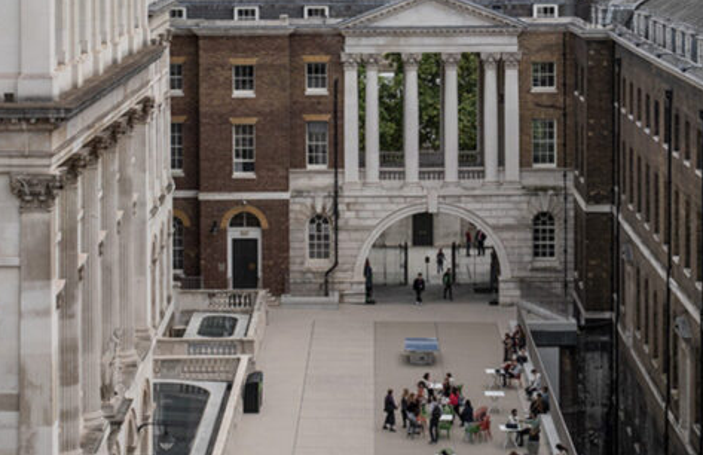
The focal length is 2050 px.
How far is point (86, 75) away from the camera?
43337 millimetres

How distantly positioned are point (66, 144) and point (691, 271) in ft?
99.4

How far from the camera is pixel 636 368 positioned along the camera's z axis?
77114 millimetres

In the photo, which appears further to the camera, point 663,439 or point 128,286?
point 663,439

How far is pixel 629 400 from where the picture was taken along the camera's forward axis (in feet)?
259

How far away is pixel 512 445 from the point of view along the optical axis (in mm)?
67391

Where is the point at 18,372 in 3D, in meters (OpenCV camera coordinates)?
(-6.23, 2.71, 38.45)

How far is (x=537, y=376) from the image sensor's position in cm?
7487

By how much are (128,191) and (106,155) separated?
14.2ft

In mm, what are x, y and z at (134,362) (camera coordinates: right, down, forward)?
(-5413, 3356, 51186)

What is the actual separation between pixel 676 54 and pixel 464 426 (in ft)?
48.2

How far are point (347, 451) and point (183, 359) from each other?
9.51 metres

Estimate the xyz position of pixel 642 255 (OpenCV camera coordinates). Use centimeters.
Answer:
(1098, 104, 7700)

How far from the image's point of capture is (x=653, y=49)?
73.7 metres

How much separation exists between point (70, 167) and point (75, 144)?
0.73m

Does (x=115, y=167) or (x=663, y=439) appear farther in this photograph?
(x=663, y=439)

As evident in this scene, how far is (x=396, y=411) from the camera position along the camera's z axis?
235 ft

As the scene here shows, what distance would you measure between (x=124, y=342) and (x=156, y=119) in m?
28.9

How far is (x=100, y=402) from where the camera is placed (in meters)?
45.6

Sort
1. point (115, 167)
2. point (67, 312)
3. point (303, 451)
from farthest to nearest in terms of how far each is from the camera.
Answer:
1. point (303, 451)
2. point (115, 167)
3. point (67, 312)

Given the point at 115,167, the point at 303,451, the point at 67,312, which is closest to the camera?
the point at 67,312

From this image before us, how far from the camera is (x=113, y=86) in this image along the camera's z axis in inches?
1758

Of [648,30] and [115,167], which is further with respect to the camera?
[648,30]
